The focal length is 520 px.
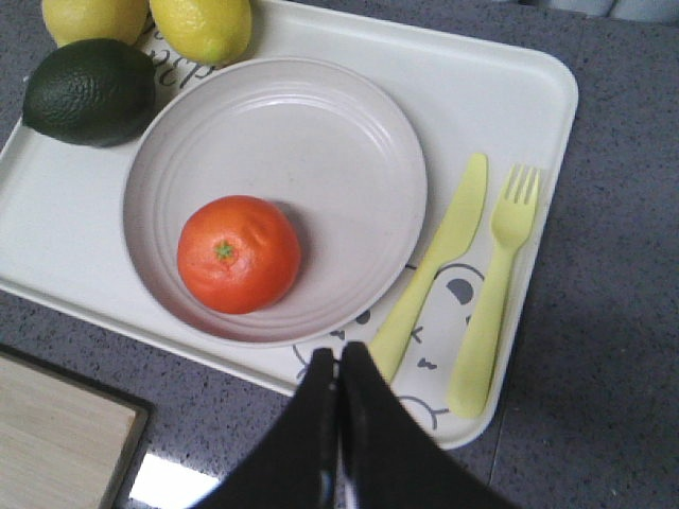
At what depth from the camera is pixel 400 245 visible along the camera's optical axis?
0.336 m

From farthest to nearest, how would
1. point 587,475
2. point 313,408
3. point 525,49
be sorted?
point 525,49
point 587,475
point 313,408

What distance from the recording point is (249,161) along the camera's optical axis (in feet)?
1.211

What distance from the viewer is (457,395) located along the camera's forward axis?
30.2 centimetres

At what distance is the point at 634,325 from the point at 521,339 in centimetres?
6.5

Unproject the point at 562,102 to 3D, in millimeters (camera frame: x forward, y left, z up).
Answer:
(347, -149, 92)

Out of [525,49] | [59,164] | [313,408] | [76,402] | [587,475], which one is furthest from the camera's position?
[59,164]

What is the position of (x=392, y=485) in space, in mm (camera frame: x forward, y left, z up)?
(65, -7, -30)

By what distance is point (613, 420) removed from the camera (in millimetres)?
296

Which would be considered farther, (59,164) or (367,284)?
(59,164)

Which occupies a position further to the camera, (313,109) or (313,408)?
(313,109)

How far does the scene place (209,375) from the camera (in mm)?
331

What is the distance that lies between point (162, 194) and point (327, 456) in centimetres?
32.5

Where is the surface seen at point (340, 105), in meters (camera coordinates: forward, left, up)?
(0.372, -0.003, 0.097)

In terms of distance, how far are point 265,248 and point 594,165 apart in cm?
21.9

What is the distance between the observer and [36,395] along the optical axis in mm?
323

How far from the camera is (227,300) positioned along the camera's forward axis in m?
0.294

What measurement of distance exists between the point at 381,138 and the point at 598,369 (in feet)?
0.646

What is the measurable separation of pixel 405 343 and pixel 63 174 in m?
0.274

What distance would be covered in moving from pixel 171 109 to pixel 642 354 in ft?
1.090

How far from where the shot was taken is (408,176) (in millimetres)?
349

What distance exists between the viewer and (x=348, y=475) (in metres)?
0.090

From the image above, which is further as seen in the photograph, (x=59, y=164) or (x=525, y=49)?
(x=59, y=164)
